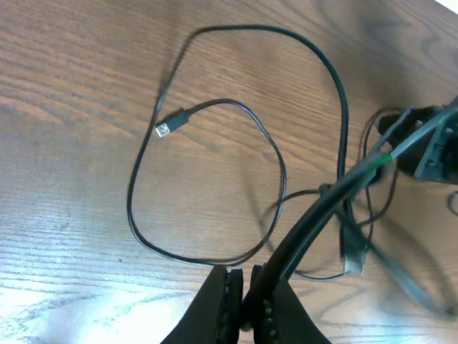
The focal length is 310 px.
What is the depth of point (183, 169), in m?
0.38
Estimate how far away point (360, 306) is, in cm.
52.2
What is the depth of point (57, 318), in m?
0.33
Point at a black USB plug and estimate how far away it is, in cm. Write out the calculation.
Position in the image: (176, 118)
Edge pixels: (156, 132), (188, 111)
Size in pixels = √((188 - 156)² + (132 - 111)²) = 38 px
Actual size ≈ 4.6 cm
Depth = focal length · actual size / size in pixels = 310 · 4.6 / 38 = 37.5 cm
